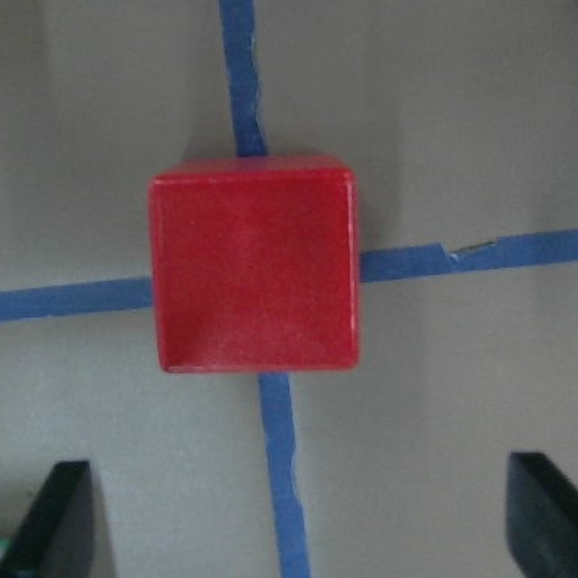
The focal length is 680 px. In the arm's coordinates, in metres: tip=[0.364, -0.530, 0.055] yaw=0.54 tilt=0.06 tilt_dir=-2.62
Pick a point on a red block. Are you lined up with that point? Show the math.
Red block: at (252, 236)
Going straight down, the gripper lands at: (292, 385)
Gap right in the image: about -0.009 m
Gap up in the image: about 0.055 m
Image right, in the arm's axes = (cos(yaw), sin(yaw)) = (cos(0.54), sin(0.54)) = (0.858, 0.514)
Image up, in the arm's axes = (-sin(yaw), cos(yaw)) = (-0.514, 0.858)
Move = gap right * image right + gap up * image up = -0.009 * (0.858, 0.514) + 0.055 * (-0.514, 0.858) = (-0.036, 0.043) m
New position = tip + move = (0.364, -0.530) + (-0.036, 0.043) = (0.328, -0.487) m
Length of the move = sqrt((-0.036)^2 + 0.043^2) = 0.056 m
Lined up (within 0.02 m)? 0.056 >= 0.02, so no
